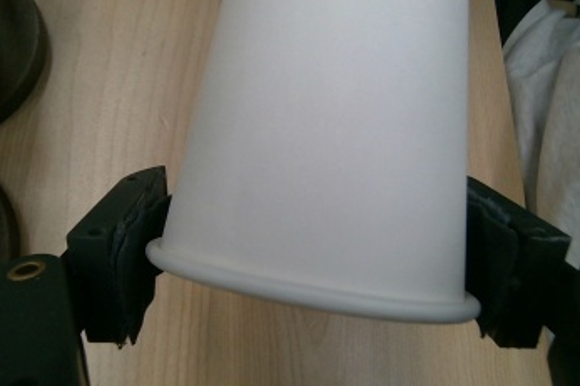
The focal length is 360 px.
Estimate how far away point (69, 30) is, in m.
0.187
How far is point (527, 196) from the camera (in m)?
0.210
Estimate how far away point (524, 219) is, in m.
0.073
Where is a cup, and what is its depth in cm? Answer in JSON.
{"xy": [330, 142], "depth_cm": 6.4}
